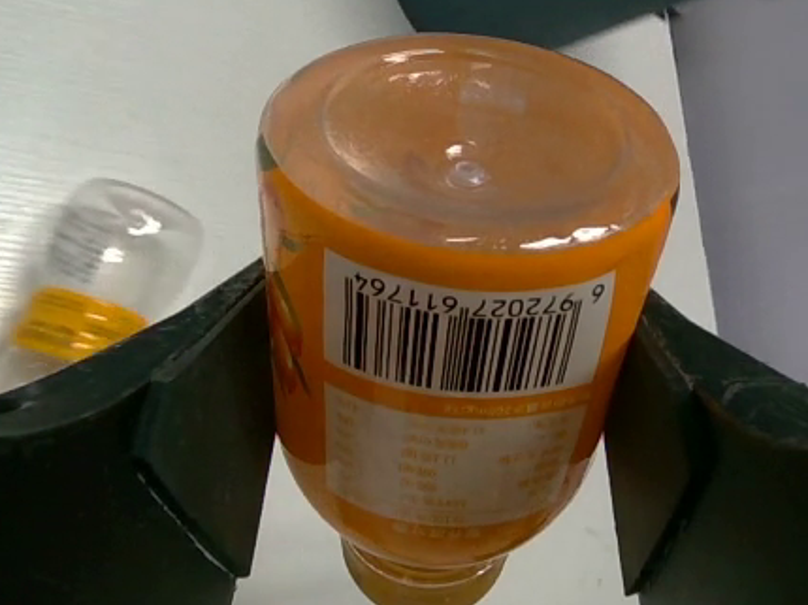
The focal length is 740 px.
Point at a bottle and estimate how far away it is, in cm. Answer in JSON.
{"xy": [466, 191], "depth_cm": 9.5}
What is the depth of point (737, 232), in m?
0.835
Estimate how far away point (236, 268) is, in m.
0.431
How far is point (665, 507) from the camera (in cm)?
9.1
